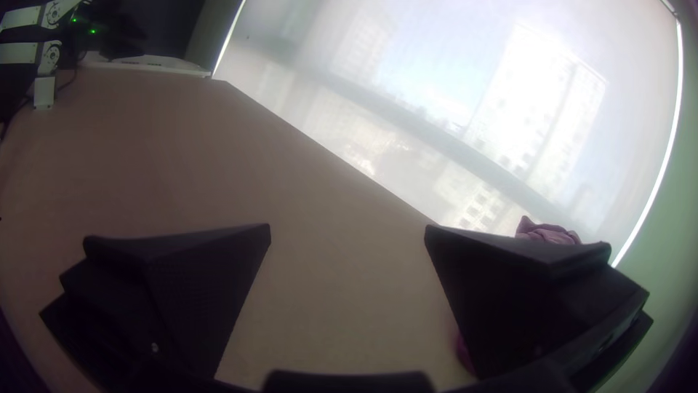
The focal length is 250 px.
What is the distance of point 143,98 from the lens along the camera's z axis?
414 mm

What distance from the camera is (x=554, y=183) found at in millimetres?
520

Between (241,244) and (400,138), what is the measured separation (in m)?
0.68

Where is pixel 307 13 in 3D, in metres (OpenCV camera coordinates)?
(-0.166, -0.595, 0.829)

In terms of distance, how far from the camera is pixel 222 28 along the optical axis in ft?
3.53

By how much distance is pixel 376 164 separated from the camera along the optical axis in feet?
2.47

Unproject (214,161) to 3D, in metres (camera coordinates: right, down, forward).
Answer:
(-0.221, -0.009, 0.366)

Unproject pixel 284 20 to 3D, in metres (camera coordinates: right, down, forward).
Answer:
(-0.270, -0.604, 0.881)

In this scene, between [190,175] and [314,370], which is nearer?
[314,370]

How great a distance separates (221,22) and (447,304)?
1.52 meters

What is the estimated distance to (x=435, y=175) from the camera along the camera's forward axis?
2.227 feet

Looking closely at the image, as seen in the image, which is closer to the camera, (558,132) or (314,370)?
(314,370)

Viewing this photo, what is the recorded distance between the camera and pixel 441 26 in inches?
24.71

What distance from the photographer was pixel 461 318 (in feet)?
0.23

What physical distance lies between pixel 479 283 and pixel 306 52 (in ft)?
3.05

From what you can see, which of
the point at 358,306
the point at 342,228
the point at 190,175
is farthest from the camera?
the point at 342,228

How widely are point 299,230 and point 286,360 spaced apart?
0.18 metres

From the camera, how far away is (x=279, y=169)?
1.471 ft

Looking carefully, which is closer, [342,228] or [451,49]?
[342,228]

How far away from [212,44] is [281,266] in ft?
4.51

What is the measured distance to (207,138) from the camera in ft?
1.37

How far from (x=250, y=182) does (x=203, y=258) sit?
0.33m

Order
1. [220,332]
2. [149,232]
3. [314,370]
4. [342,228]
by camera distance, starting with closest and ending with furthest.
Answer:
[220,332], [314,370], [149,232], [342,228]
